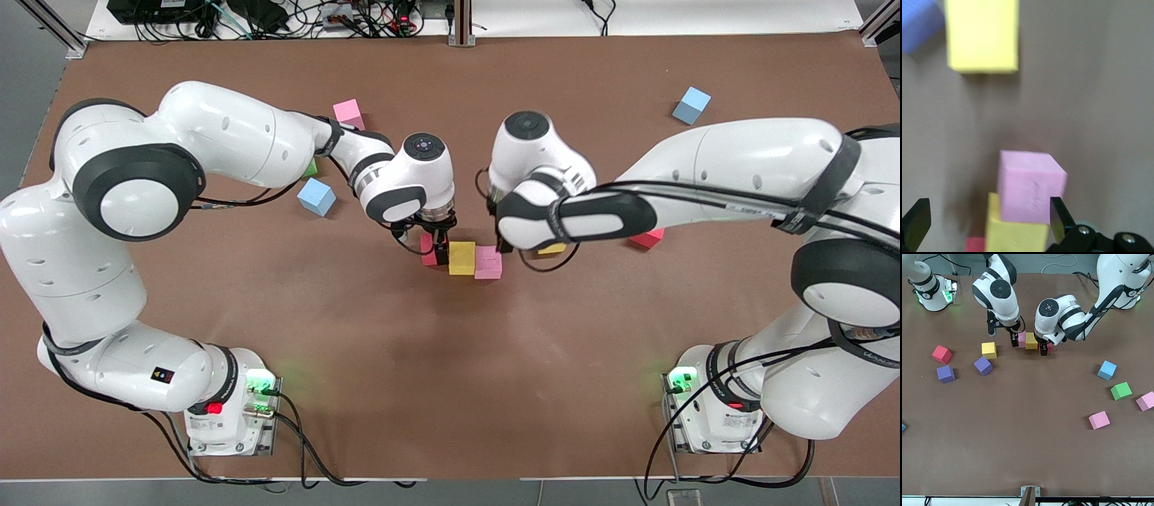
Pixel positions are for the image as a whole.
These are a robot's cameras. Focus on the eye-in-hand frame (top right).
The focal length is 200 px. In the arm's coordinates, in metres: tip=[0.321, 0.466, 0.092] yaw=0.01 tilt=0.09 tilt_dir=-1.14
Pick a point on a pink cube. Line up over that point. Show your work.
Pink cube: pixel (1029, 184)
Where the gripper would land: (991, 159)
Gap right in the image ≈ 0.036 m
Gap up in the image ≈ 0.002 m
Image right, in the arm's axes = (cos(yaw), sin(yaw)) = (cos(0.01), sin(0.01)) = (1.000, 0.010)
Image up, in the arm's axes = (-sin(yaw), cos(yaw)) = (-0.010, 1.000)
Move = gap right × image right + gap up × image up = 0.036 × (1.000, 0.010) + 0.002 × (-0.010, 1.000) = (0.036, 0.002) m
Goal = tip + move = (0.321, 0.466) + (0.036, 0.002) = (0.357, 0.468) m
Distance to move = √(0.036² + 0.002²) = 0.036 m
Lined up before moving (within 0.02 m)? 0.036 ≥ 0.02, so no
